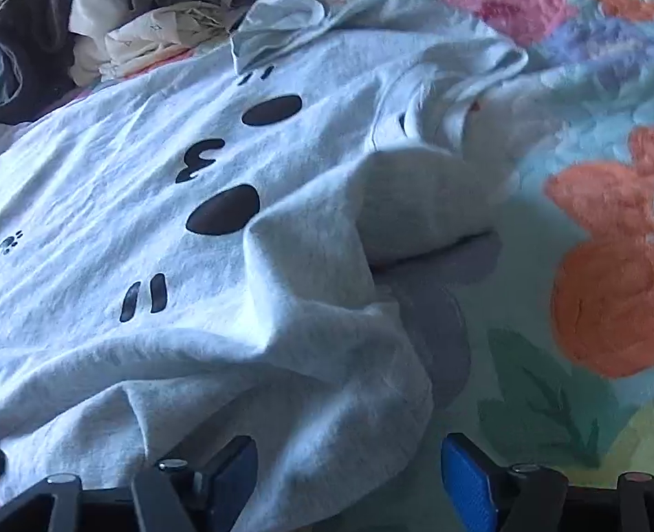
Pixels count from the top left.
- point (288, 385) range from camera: 15.9 centimeters
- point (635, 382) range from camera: 17.4 centimeters
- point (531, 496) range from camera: 7.7 centimeters
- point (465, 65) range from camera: 35.4 centimeters
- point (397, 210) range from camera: 21.5 centimeters
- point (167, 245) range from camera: 30.5 centimeters
